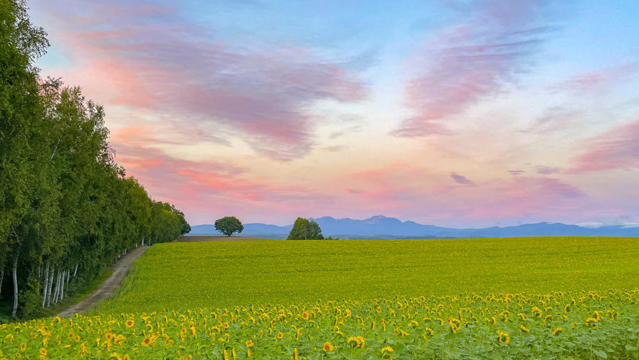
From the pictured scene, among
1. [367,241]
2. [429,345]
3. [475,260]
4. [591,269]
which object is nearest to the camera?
[429,345]

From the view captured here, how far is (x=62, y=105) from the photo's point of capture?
29062 millimetres

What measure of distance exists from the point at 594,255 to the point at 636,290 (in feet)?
148

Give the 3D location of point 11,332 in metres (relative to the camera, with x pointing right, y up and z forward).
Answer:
(-8.38, -4.15, 10.77)

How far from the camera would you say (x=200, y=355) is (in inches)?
242

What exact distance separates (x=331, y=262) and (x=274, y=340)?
42902mm

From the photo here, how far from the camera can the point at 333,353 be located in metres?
5.91

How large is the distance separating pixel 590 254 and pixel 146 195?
240 ft

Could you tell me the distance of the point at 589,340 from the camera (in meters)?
6.83

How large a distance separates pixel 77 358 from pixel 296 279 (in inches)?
1343

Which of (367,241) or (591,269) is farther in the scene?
(367,241)

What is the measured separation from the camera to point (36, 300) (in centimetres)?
2995

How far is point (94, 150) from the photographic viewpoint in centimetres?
3123

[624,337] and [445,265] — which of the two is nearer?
[624,337]

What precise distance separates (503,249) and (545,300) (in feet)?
162

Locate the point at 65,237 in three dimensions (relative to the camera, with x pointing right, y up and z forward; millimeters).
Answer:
(-17830, -4057, 27797)

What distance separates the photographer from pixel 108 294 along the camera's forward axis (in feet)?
132

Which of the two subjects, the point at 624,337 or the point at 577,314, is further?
the point at 577,314

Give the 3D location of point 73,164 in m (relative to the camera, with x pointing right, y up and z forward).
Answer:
(-18.18, 1.18, 29.28)

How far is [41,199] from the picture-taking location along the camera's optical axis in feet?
74.0

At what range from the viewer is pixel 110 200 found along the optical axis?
126 ft

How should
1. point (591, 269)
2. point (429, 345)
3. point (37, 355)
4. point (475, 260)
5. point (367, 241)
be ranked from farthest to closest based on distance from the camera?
point (367, 241) > point (475, 260) > point (591, 269) > point (37, 355) > point (429, 345)

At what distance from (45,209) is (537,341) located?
25.4 meters
